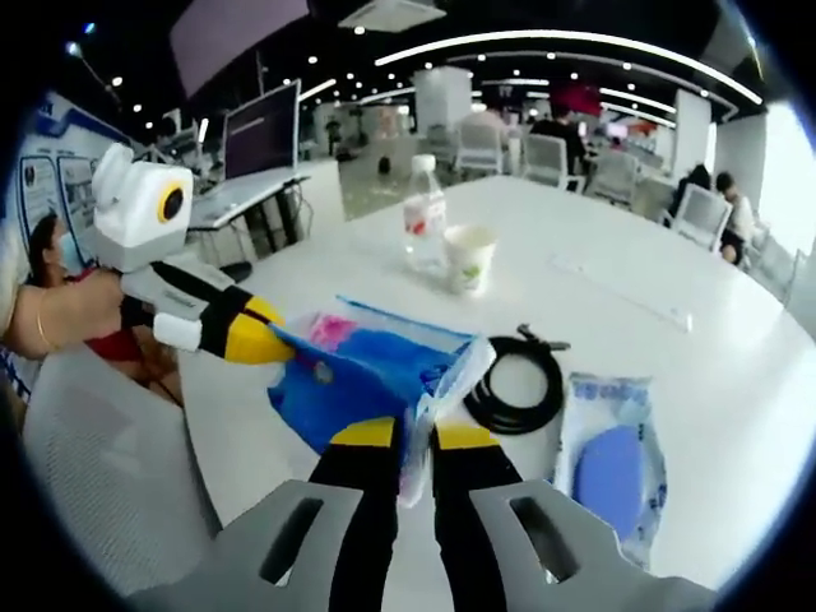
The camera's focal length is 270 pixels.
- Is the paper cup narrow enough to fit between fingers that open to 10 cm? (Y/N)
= Y
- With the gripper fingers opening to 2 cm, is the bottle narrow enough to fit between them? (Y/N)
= N
